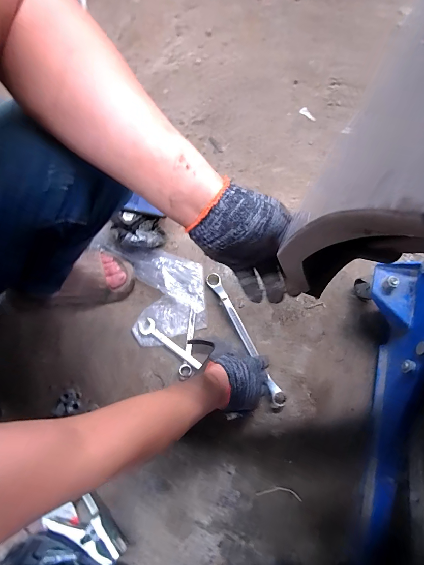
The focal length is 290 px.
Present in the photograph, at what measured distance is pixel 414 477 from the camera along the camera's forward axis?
445mm

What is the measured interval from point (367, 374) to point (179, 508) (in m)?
0.481

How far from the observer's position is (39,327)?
0.667 m

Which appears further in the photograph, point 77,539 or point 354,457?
point 354,457

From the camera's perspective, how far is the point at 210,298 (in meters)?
0.672

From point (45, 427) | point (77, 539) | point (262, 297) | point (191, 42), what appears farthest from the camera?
point (191, 42)

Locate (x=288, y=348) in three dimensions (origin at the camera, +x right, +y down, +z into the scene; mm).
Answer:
(171, 155, 638)

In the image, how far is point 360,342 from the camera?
0.642 metres

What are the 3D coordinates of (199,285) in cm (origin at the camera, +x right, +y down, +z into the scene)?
(-2.8, 1.6, 66.8)

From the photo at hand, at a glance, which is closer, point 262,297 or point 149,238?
point 262,297

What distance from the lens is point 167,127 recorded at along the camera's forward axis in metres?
0.305

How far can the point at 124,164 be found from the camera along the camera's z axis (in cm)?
29.6

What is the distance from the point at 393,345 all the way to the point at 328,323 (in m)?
0.134

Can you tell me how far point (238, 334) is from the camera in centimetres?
63.4

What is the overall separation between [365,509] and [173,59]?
116.3cm

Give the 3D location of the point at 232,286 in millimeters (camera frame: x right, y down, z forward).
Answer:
(46, 19, 677)

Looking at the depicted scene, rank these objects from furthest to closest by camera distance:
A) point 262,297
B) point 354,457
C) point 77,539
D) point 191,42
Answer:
point 191,42 → point 354,457 → point 77,539 → point 262,297

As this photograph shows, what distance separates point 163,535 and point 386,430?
485 mm

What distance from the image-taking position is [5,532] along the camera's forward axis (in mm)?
211

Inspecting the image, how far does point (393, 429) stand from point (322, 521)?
22.9 cm

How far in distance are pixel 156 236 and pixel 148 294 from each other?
0.134 meters

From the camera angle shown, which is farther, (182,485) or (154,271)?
(154,271)

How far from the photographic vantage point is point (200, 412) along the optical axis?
16.29 inches
